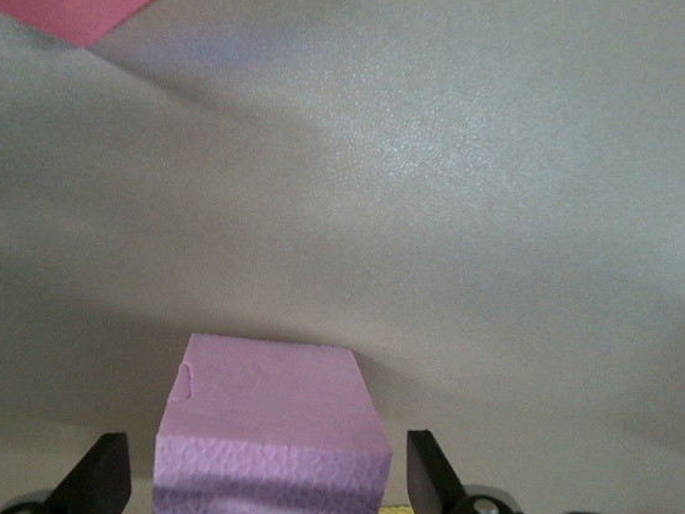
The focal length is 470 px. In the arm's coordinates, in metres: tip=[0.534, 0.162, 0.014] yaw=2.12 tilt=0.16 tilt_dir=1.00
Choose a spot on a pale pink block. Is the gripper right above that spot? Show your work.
Pale pink block: at (268, 412)
Where the gripper would land: (268, 438)
Gap right in the image ≈ 0.001 m
Gap up in the image ≈ 0.028 m
Image right, in the arm's axes = (cos(yaw), sin(yaw)) = (cos(2.12), sin(2.12)) = (-0.522, 0.853)
Image up, in the arm's axes = (-sin(yaw), cos(yaw)) = (-0.853, -0.522)
Move = gap right · image right + gap up · image up = 0.001 · (-0.522, 0.853) + 0.028 · (-0.853, -0.522) = (-0.024, -0.014) m
Target = tip + move = (0.534, 0.162) + (-0.024, -0.014) = (0.510, 0.148) m
Length of the move = √((-0.024)² + (-0.014)²) = 0.028 m
Lined up (within 0.02 m)? 0.028 ≥ 0.02, so no
